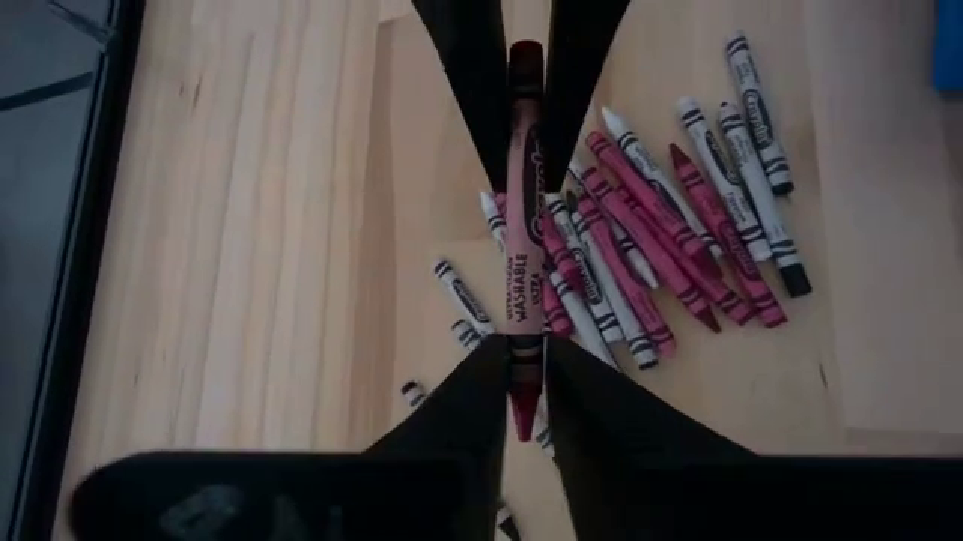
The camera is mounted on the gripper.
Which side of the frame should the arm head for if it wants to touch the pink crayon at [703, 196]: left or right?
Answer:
right
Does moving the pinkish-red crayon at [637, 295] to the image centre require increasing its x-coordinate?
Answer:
no
